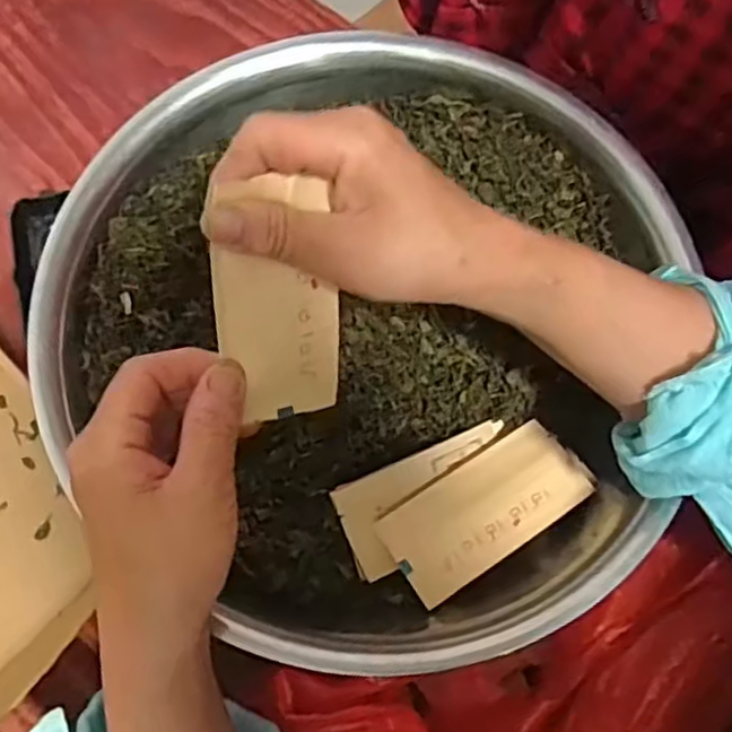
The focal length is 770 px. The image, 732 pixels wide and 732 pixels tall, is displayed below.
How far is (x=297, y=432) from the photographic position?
0.40 meters

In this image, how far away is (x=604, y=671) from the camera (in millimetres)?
386

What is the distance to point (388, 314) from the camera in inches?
16.31

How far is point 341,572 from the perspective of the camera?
408 millimetres

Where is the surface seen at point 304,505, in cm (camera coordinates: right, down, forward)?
(-3.3, 7.4, 40.8)

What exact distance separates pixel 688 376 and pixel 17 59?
504mm

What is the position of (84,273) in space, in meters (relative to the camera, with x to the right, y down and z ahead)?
(-0.148, -0.048, 0.402)

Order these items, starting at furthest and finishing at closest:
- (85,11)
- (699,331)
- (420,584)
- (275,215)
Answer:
(85,11) → (420,584) → (699,331) → (275,215)

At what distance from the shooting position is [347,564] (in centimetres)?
41.1

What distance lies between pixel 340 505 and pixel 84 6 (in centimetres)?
42.1

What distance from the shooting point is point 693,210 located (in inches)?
18.63

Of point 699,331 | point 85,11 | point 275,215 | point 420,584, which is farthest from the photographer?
point 85,11

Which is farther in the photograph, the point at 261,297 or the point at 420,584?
the point at 420,584

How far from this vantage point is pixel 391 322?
415mm

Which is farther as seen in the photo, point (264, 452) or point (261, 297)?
point (264, 452)

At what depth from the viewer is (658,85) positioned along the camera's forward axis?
0.41m

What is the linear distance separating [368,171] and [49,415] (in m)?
0.20

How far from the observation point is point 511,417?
43.6cm

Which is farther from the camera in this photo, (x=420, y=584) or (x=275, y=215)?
(x=420, y=584)

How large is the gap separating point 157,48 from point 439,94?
231 mm

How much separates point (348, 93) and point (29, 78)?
0.807 feet

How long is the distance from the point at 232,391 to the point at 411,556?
5.62 inches

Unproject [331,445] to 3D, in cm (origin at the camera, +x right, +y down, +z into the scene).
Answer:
(-1.9, 4.3, 41.4)
